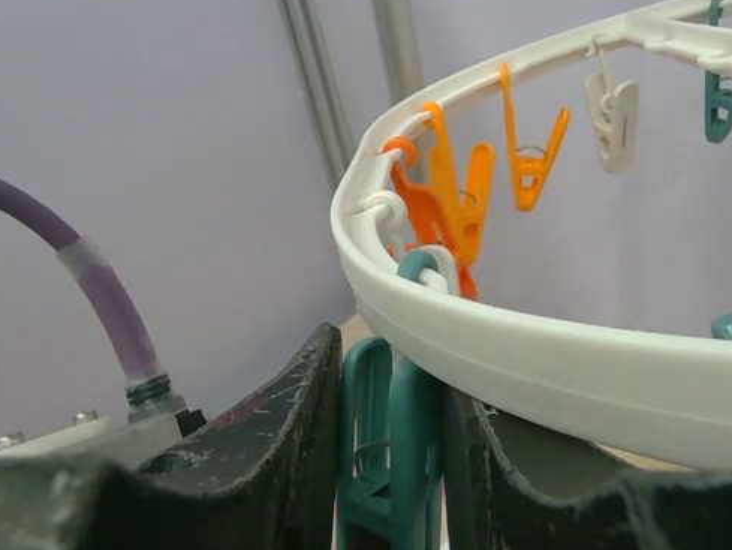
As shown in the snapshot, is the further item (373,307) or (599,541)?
(373,307)

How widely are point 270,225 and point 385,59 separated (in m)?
0.49

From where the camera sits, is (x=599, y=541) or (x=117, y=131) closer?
(x=599, y=541)

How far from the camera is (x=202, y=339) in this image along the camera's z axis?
30.57 inches

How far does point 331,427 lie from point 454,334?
0.087 feet

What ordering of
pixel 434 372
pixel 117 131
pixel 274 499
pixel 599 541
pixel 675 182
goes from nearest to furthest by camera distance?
pixel 599 541, pixel 274 499, pixel 434 372, pixel 675 182, pixel 117 131

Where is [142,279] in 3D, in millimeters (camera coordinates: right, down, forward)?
(-236, 4, 709)

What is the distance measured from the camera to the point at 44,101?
1.970 ft

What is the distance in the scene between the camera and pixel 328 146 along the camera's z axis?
0.82 meters

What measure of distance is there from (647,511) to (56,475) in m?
0.03

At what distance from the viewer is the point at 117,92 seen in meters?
0.64

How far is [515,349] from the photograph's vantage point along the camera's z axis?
0.10m

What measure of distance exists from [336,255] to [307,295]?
0.222 ft

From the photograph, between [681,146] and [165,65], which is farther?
[165,65]

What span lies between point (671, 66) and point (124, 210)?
0.53 metres

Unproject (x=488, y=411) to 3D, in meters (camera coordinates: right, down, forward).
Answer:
(0.018, 0.020, 0.094)

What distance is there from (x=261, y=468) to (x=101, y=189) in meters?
0.64

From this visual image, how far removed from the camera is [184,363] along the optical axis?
0.77 meters

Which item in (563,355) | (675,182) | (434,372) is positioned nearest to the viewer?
(563,355)

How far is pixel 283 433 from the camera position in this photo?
86 millimetres

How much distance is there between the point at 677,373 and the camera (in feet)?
0.27

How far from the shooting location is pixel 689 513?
32mm

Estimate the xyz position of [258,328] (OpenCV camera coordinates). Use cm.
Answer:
(-13.3, 6.7, 82.7)
